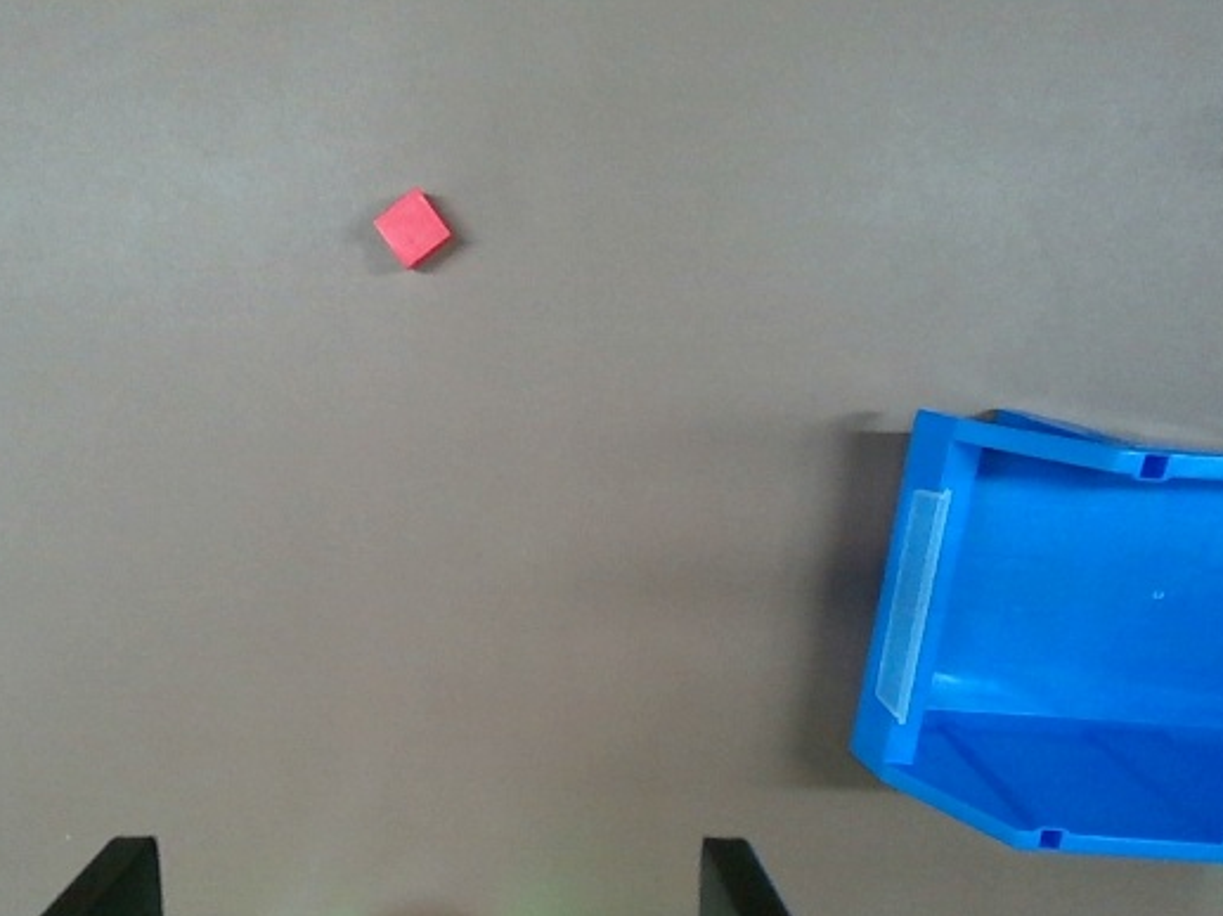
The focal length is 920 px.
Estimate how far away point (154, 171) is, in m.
0.583
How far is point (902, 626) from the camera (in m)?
0.595
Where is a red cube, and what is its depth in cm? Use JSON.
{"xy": [415, 226], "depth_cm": 56.0}
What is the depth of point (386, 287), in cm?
59.7
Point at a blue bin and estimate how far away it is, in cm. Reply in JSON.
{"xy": [1063, 661], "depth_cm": 64.7}
